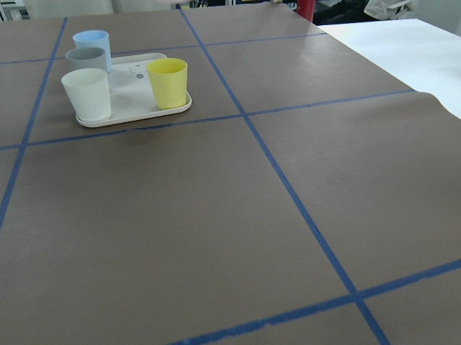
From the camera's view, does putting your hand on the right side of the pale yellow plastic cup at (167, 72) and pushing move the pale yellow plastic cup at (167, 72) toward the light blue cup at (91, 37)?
yes
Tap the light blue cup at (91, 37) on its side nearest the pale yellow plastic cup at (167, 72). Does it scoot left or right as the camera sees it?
left
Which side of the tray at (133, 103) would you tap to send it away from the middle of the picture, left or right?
right
